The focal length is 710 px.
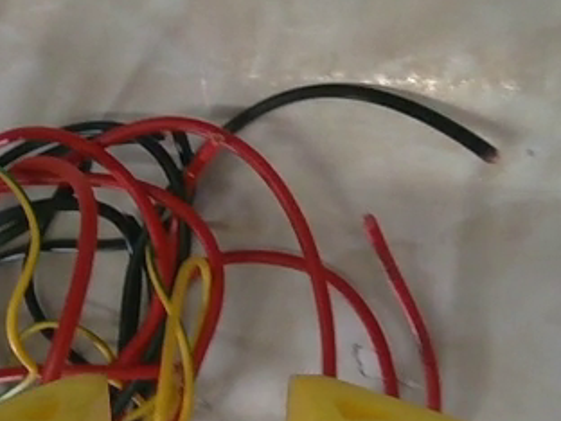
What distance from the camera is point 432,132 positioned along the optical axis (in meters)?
0.155

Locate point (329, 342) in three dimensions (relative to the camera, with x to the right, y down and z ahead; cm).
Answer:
(1.1, 2.9, 16.5)

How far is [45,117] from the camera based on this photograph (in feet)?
0.619

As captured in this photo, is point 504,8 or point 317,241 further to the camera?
point 317,241

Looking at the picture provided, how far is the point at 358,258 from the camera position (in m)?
0.167

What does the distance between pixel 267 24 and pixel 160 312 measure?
0.071m

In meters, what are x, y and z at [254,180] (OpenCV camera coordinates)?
(-0.007, -0.007, 0.171)

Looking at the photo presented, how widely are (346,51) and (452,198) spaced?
0.128 feet

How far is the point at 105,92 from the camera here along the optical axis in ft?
0.593

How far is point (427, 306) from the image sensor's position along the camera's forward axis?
0.536 feet

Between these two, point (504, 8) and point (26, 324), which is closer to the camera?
point (504, 8)

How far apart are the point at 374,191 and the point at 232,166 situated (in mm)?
35

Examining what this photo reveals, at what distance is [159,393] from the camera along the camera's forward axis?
0.530 ft

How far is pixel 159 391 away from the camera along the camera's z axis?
0.532 feet

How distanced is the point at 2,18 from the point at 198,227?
0.088 meters

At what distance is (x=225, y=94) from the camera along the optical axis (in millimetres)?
169

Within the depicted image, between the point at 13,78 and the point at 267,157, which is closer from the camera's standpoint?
the point at 267,157
